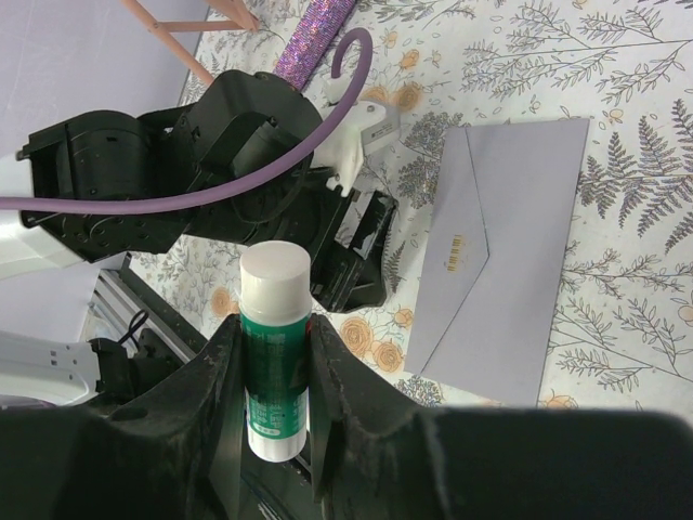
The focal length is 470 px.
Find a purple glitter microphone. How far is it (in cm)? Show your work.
Pixel: (321, 33)
Endpoints: (297, 27), (327, 45)
Size in the image = sqrt((327 - 297)**2 + (45 - 27)**2) = 35 px
Real size ~ 3.8 cm
Depth = focal length * real size / size in the image = 470 * 3.8 / 35 = 51.0 cm
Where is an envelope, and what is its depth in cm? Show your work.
Pixel: (509, 163)
Endpoints: (468, 390), (518, 125)
Size in the image = sqrt((518 - 468)**2 + (390 - 125)**2) = 270 px
Real size ~ 21.8 cm
Depth = focal length * real size / size in the image = 470 * 21.8 / 270 = 37.9 cm
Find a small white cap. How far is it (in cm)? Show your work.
Pixel: (276, 303)
Endpoints: (276, 241), (276, 325)
Size in the image = 325 - 241 = 84 px
Real size ~ 2.2 cm
Depth = focal length * real size / size in the image = 470 * 2.2 / 84 = 12.3 cm
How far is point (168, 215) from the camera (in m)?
0.280
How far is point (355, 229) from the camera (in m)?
0.376
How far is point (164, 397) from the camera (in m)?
0.082
